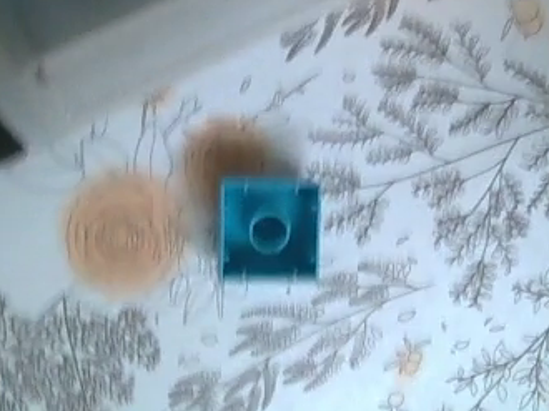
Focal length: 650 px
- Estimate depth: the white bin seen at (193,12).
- 6.8 inches
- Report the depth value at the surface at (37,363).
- 8.8 inches
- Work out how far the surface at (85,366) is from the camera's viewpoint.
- 8.9 inches
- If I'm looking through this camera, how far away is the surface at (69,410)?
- 8.9 inches
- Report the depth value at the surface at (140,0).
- 8.1 inches
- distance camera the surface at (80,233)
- 8.6 inches
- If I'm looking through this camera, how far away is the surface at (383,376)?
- 9.5 inches
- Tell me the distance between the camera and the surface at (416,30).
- 8.9 inches
